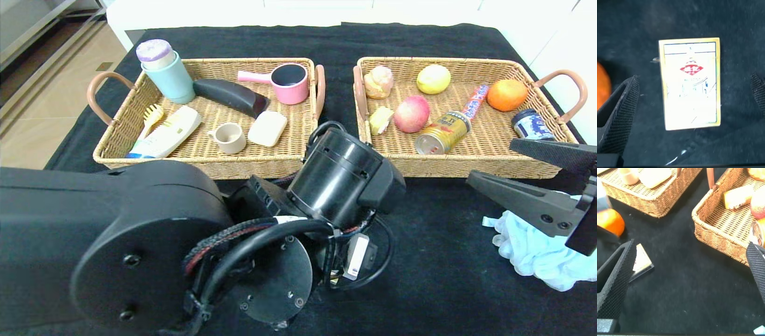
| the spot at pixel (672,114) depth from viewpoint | 16.5 cm |
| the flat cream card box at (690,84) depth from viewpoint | 16.0 cm |
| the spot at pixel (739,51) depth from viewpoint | 17.4 cm |
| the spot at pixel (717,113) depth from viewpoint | 16.9 cm |
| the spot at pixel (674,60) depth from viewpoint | 15.4 cm |
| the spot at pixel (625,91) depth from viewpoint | 10.0 cm |
